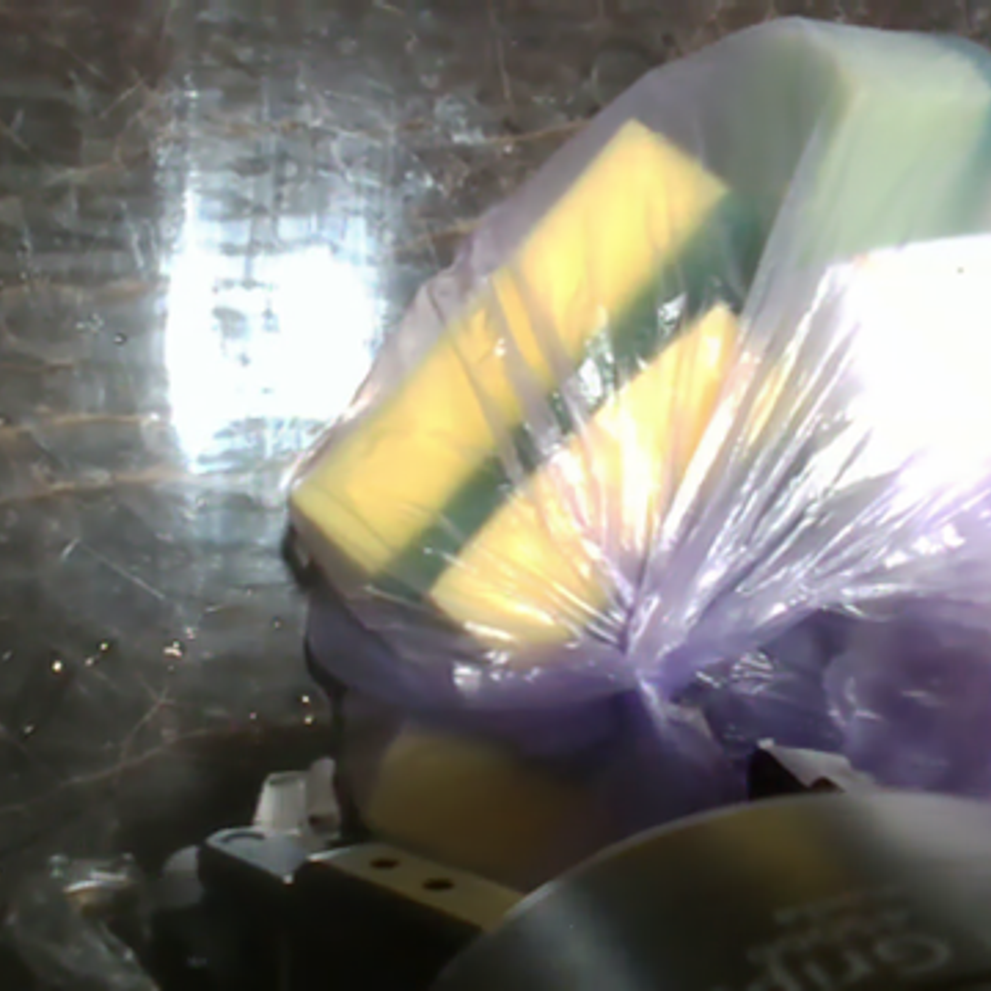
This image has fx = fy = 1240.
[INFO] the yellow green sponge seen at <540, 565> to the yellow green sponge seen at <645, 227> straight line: 64 mm
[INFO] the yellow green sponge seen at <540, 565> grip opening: 19 mm
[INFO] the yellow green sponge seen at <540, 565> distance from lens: 205 mm
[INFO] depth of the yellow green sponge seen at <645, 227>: 218 mm
